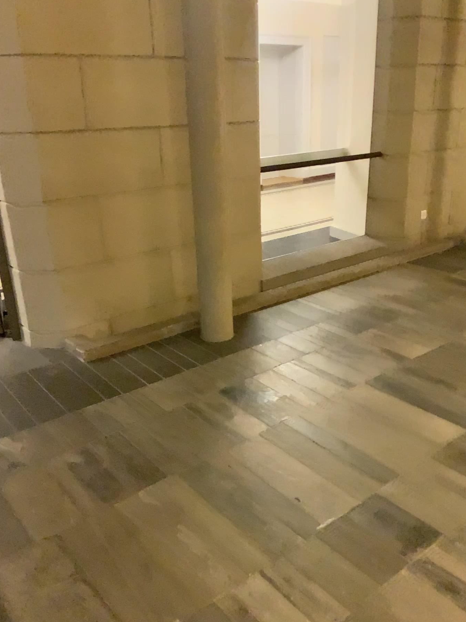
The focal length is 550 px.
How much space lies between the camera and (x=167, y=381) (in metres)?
3.08

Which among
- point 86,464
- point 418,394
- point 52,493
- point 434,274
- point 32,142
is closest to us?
point 52,493

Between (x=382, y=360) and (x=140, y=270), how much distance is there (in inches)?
67.1

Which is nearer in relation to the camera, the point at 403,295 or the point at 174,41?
the point at 174,41

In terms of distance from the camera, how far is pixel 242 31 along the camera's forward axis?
3788 millimetres

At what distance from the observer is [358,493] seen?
2.16 m

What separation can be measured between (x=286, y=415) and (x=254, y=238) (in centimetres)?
205

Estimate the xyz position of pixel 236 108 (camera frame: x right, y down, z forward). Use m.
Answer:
(0.03, -1.44, 3.91)

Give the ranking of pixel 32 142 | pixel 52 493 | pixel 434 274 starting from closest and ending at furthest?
pixel 52 493, pixel 32 142, pixel 434 274

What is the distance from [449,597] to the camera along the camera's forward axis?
5.53 feet

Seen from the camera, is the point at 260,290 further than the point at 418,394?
Yes

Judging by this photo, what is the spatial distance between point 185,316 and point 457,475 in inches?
85.9

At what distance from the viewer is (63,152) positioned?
322 centimetres

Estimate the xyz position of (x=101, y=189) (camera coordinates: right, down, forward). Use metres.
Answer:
(-0.82, -0.76, 3.44)

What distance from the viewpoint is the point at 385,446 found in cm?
244

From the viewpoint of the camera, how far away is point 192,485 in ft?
7.31

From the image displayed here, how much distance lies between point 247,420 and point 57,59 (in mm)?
2224

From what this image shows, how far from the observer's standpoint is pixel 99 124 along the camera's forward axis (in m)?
3.31

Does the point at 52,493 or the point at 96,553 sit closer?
the point at 96,553

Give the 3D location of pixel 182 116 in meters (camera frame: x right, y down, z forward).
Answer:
(-0.34, -1.29, 3.67)

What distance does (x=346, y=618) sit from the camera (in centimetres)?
164

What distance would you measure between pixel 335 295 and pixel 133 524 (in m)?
2.74

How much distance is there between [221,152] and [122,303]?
3.98 feet
